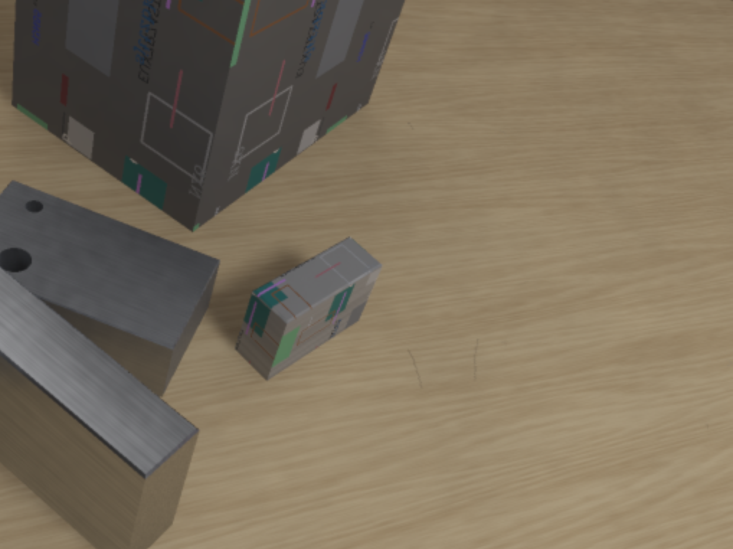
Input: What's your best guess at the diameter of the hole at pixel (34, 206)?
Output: 0.6 cm
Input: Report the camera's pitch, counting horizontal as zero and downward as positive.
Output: 43°
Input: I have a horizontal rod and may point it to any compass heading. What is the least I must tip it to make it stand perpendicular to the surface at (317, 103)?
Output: 0°
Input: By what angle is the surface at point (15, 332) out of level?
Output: 0°
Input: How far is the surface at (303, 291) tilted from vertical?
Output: 90°
